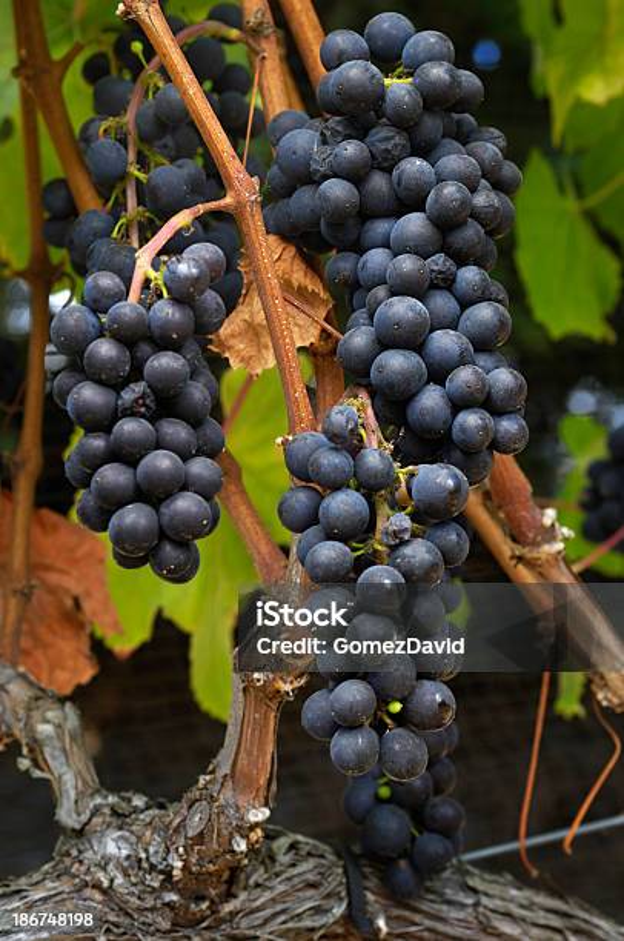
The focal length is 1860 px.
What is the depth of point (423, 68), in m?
0.51
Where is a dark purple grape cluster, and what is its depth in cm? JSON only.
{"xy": [385, 606], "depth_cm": 46.5}
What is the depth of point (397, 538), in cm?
46.5
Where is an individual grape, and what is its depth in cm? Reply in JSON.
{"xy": [440, 491], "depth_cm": 46.8}
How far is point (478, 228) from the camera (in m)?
0.51
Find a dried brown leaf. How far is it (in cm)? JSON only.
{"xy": [252, 317], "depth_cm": 56.6}
